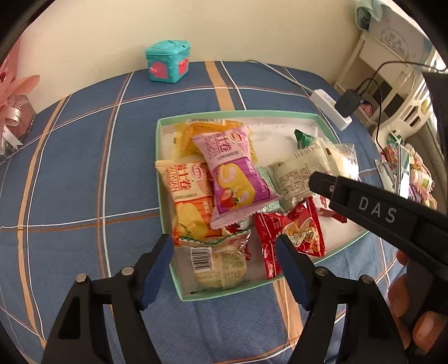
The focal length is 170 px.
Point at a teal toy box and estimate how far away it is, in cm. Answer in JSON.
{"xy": [168, 57], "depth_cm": 23.8}
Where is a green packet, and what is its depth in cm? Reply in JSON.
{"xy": [304, 139], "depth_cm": 23.7}
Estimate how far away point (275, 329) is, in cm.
15.3
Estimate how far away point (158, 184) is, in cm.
17.8
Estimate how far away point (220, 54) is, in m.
0.347
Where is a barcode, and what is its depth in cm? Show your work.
Position in the image: (201, 256)
Endpoints: (191, 259), (212, 259)
Size in pixels = 212 − 191 = 21 px
Actual size ≈ 1.8 cm
Distance = focal length × actual size / size in pixels = 170 × 1.8 / 21 = 14.6 cm
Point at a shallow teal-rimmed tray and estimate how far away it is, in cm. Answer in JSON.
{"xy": [165, 219], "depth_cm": 16.9}
